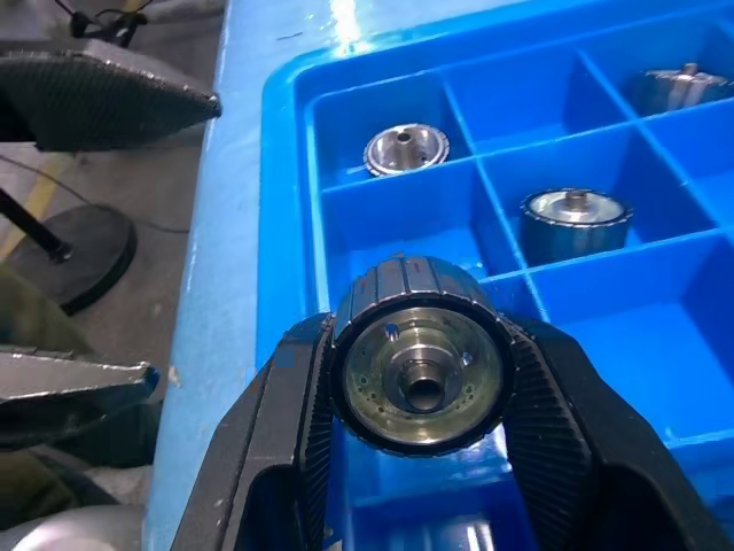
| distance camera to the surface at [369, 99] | 188 millimeters. |
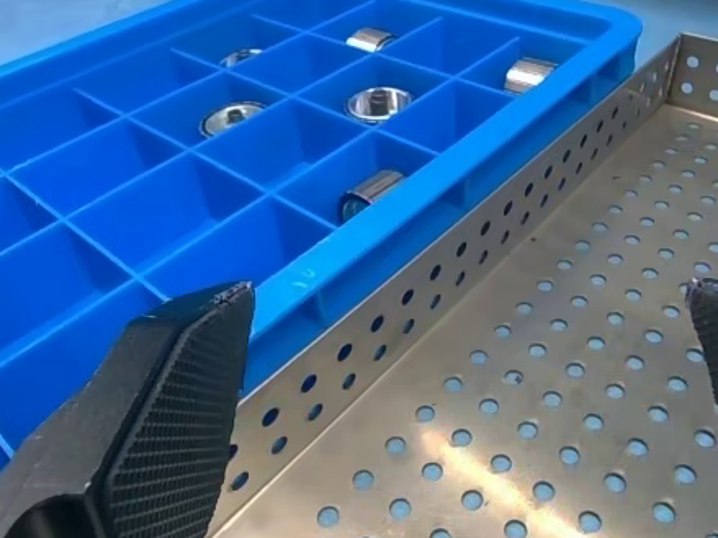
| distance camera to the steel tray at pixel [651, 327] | 256 millimeters. |
